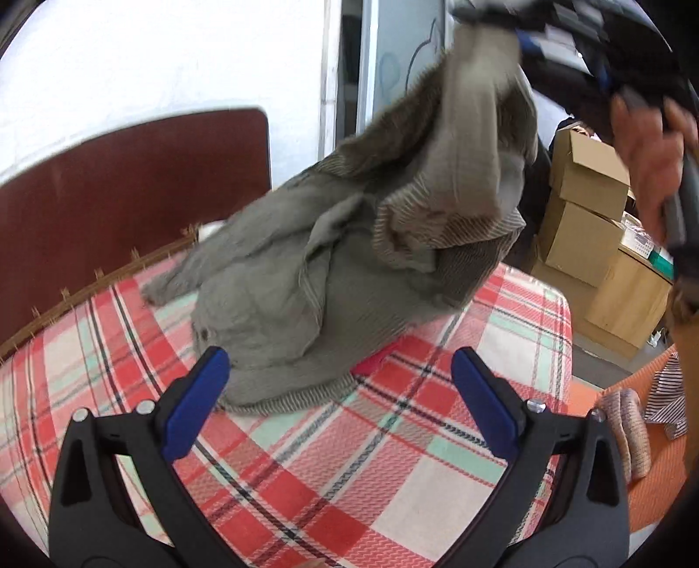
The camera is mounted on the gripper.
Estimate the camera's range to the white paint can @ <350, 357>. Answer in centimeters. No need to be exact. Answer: No white paint can visible.
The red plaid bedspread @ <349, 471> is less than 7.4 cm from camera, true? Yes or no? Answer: No.
